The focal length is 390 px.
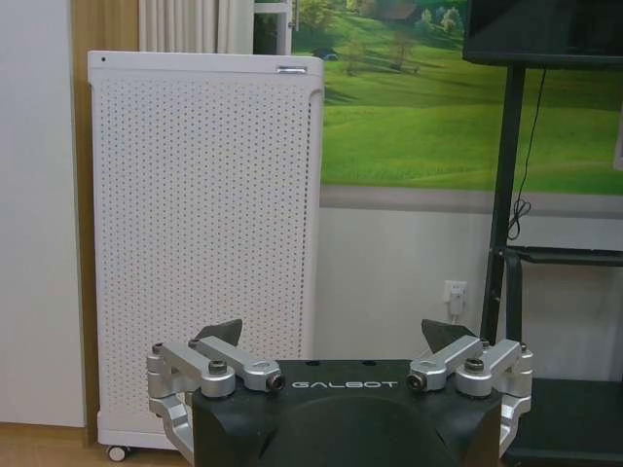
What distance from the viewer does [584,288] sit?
4.598ft

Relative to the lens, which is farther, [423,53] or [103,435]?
[423,53]

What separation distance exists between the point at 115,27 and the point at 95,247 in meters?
0.650

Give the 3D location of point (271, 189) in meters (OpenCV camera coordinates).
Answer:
(-0.100, -0.117, 0.904)

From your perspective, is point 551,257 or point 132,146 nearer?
point 132,146

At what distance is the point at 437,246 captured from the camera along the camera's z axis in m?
1.416

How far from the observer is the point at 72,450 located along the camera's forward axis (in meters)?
1.053

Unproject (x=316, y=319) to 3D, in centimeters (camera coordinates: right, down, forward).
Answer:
(1.2, 31.2, 147.2)

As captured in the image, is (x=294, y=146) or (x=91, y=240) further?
(x=91, y=240)

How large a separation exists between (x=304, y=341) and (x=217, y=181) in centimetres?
44.5

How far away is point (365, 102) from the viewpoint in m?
1.362

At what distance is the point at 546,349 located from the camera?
1.439 meters

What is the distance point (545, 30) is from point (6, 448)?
1908 millimetres

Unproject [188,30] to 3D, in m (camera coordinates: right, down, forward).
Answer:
(-0.400, -0.665, 1.212)

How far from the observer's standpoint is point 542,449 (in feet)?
3.371

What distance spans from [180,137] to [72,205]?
1.114 feet

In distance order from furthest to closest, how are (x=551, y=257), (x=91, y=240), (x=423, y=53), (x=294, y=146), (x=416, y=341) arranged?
(x=416, y=341) → (x=423, y=53) → (x=551, y=257) → (x=91, y=240) → (x=294, y=146)

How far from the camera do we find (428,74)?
1337 mm

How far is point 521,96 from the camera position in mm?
1201

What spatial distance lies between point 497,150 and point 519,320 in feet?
1.977

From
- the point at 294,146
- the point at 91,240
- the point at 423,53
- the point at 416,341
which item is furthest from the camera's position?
the point at 416,341

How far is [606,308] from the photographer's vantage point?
1407 mm

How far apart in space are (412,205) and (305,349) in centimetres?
70.8
